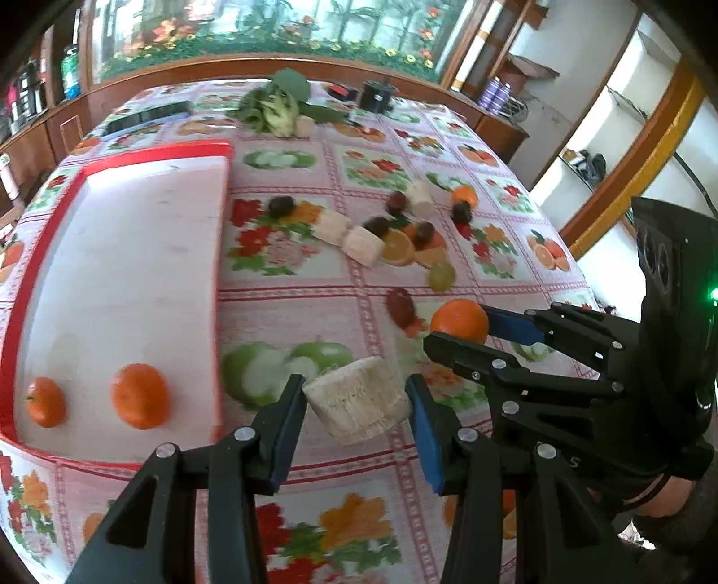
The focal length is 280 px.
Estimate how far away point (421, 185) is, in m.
0.270
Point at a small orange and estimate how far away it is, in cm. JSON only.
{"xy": [140, 396], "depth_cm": 10.2}
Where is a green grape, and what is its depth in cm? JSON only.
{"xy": [442, 274], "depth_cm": 22.5}
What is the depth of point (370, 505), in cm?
13.2
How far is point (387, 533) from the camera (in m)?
0.123
